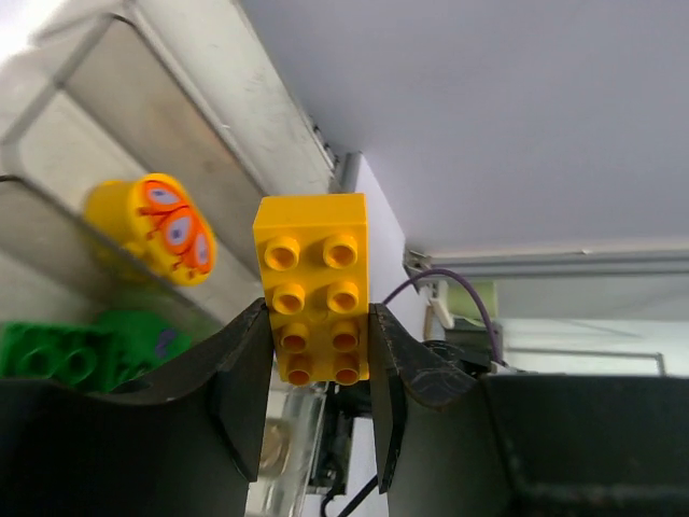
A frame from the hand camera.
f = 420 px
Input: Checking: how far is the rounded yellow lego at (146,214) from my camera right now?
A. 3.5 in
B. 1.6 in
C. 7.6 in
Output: C
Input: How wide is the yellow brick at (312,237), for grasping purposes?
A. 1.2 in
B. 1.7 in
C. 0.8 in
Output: A
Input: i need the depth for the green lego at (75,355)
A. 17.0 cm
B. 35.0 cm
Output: A
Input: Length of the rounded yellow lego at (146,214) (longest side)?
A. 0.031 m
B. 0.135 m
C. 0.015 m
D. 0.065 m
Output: D
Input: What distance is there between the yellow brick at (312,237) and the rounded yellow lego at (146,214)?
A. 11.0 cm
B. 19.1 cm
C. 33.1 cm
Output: A
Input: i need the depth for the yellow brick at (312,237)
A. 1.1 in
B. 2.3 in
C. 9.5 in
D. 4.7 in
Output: D
